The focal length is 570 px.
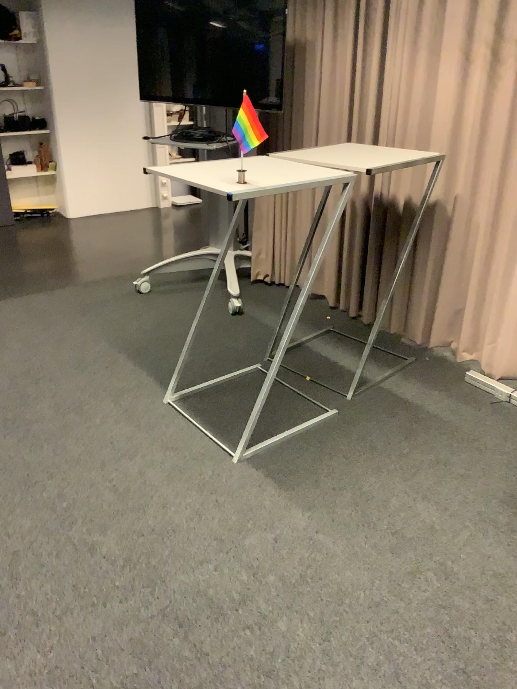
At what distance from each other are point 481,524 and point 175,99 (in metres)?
3.03

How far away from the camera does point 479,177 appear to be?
2789mm

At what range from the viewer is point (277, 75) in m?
3.45

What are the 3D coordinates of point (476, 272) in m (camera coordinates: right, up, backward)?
(1.11, 0.33, -2.91)

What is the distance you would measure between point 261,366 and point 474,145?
1483 mm

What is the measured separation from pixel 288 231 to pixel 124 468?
221cm

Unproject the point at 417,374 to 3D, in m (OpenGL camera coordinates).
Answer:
(0.85, -0.20, -3.04)

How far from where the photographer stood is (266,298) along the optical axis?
4.06 m

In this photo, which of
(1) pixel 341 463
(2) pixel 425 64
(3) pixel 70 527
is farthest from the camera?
(2) pixel 425 64

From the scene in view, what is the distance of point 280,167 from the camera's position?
238cm

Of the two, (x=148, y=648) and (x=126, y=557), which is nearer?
(x=148, y=648)

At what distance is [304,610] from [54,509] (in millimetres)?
984

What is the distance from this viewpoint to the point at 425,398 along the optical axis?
2.83 meters

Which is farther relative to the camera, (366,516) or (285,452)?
(285,452)

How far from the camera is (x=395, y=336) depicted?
3.35m

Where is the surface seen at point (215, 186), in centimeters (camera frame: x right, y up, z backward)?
(-15, 54, -204)

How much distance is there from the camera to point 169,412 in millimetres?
2689

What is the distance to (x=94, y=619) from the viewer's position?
1.68 m

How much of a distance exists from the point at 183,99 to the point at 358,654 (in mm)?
3265

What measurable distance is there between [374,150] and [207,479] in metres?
1.71

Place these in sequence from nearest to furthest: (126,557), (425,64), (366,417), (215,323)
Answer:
1. (126,557)
2. (366,417)
3. (425,64)
4. (215,323)

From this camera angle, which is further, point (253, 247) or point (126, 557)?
point (253, 247)

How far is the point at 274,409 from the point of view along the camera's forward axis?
2.70 meters
